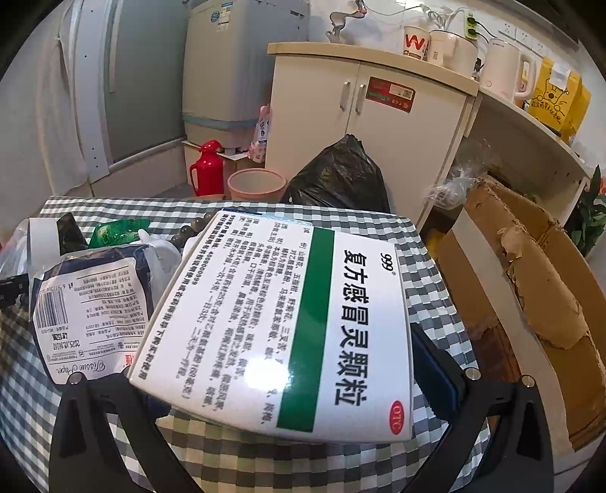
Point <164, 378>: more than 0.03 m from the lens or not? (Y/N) Y
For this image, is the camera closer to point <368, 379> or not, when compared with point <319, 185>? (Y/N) Y
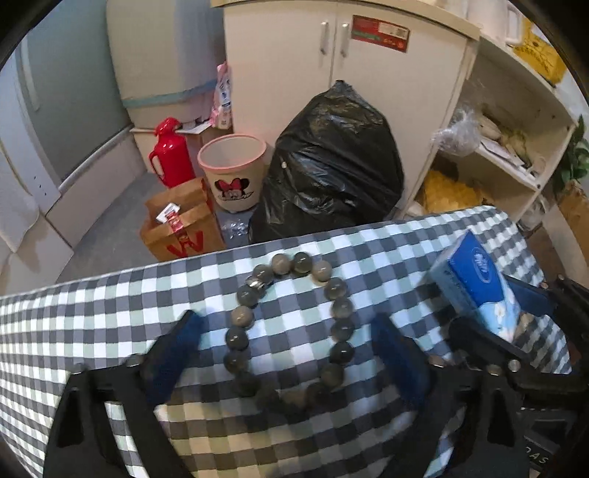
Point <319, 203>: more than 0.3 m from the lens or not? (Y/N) Y
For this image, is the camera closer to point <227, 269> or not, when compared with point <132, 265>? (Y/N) Y
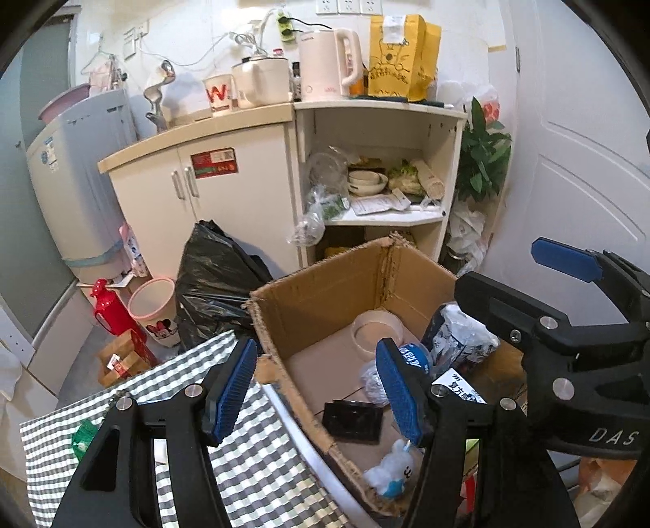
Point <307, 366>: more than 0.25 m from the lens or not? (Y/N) Y
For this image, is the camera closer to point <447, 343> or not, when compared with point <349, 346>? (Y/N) Y
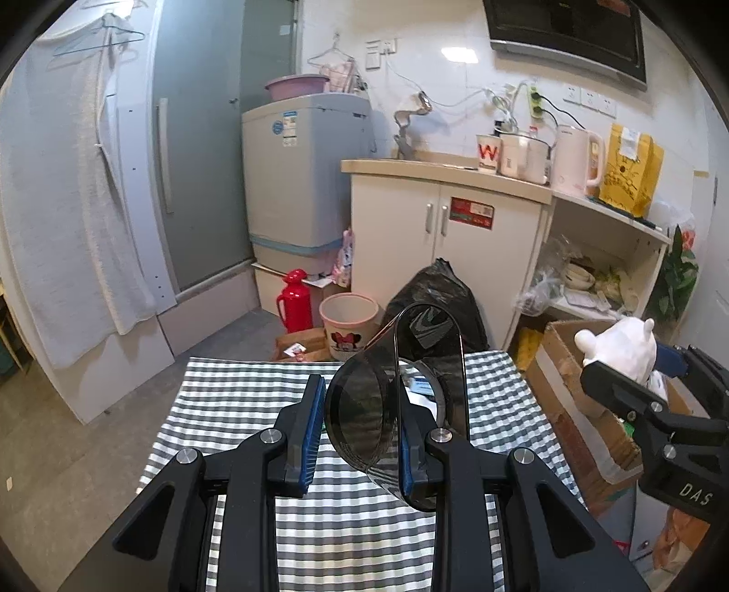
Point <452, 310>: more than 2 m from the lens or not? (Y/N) N
